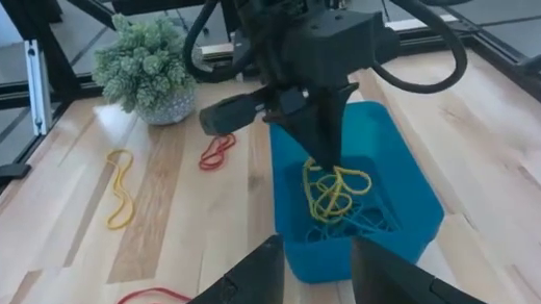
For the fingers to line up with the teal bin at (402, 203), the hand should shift 10 centimeters right.
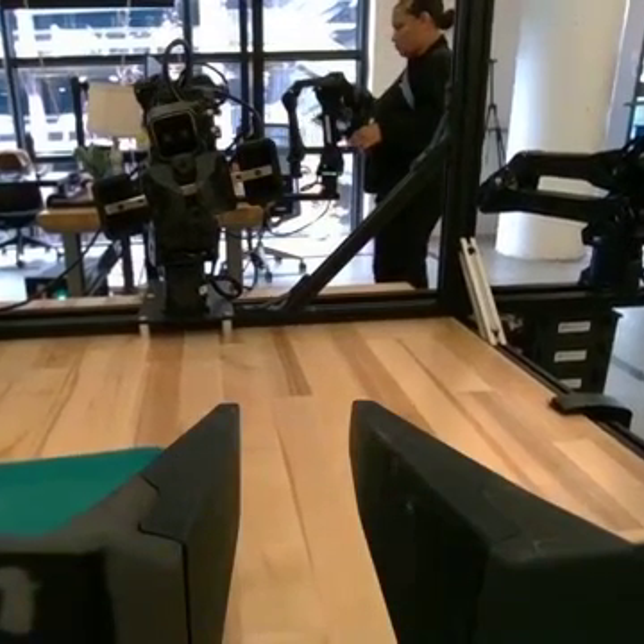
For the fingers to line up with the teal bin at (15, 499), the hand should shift 15 centimeters left.
